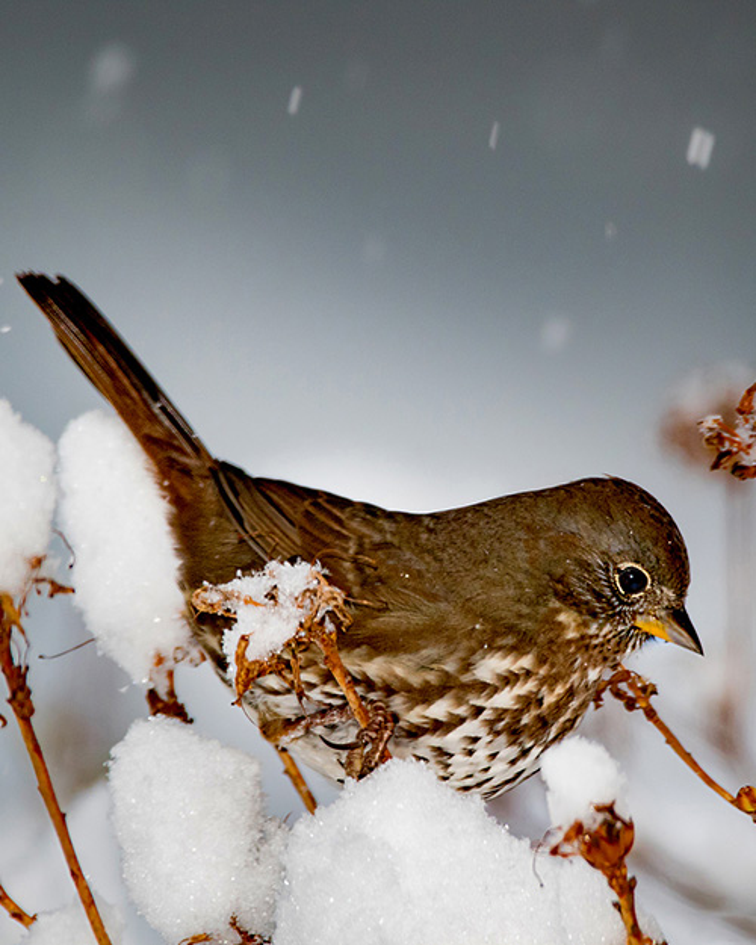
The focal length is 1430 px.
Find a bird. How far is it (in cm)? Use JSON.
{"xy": [412, 587], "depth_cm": 29.5}
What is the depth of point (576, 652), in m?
0.30
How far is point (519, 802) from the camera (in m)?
0.40
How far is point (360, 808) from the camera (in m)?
0.23
